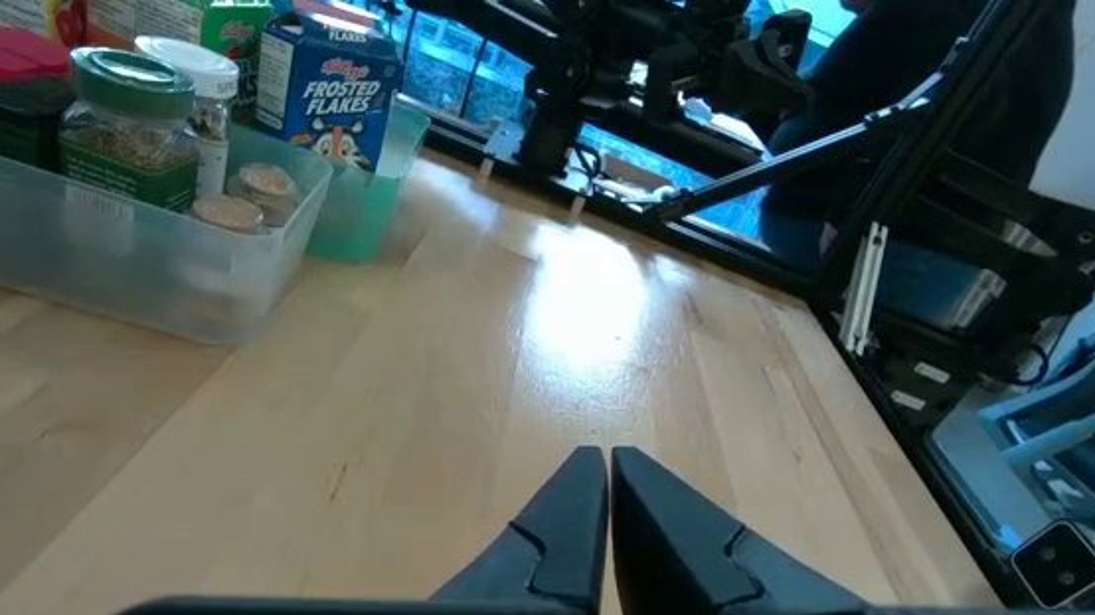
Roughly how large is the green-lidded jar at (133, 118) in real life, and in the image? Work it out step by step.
True size ≈ 6.0 cm
Edge pixels: (123, 192), (143, 55)
Apparent size = √((143 − 123)² + (192 − 55)²) = 138 px
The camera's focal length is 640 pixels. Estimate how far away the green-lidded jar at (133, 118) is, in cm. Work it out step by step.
Distance = focal length × true size ÷ apparent size = 640 × 6.0 ÷ 138 = 27.8 cm
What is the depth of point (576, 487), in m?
0.087
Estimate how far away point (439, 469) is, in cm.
30.2
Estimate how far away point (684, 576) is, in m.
0.064
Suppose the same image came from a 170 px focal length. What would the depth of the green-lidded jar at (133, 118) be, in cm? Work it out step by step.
Distance = focal length × true size ÷ apparent size = 170 × 6.0 ÷ 138 = 7.4 cm
